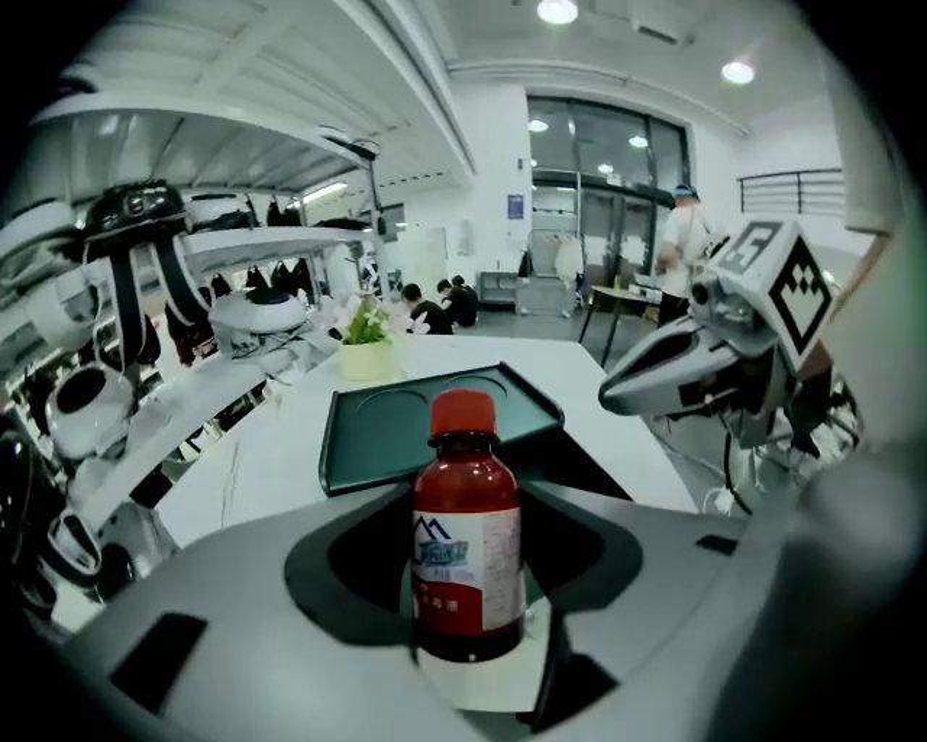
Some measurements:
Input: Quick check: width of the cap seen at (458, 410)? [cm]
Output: around 1.8 cm
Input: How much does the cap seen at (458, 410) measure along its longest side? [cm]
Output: around 2.6 cm
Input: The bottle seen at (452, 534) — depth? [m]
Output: around 0.070 m
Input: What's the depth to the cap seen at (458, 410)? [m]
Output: around 0.088 m
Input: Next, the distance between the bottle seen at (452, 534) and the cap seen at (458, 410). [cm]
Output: around 4.7 cm
